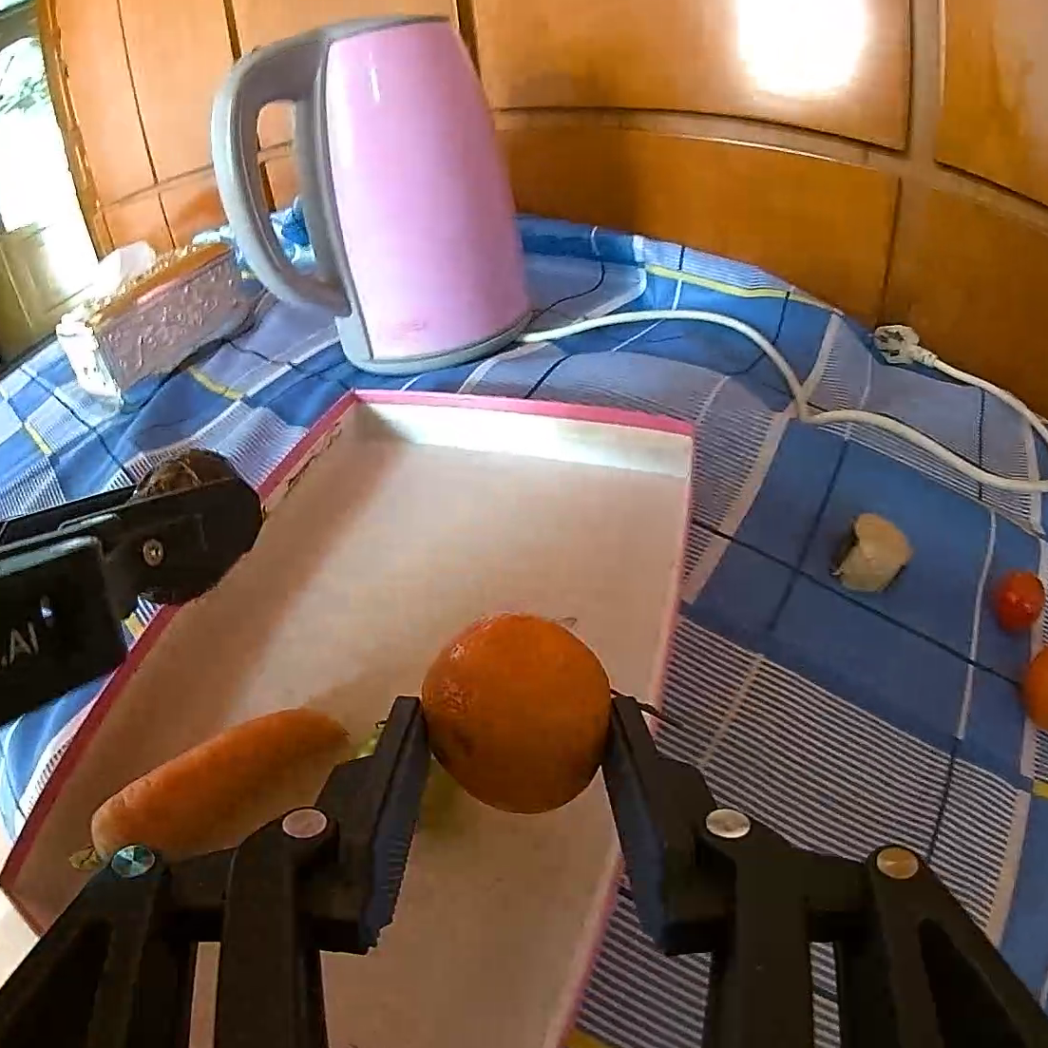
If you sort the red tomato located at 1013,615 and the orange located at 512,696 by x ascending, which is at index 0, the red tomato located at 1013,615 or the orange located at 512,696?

the orange

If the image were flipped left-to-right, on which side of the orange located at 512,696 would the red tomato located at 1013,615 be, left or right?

left

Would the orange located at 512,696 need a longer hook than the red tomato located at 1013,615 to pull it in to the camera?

no

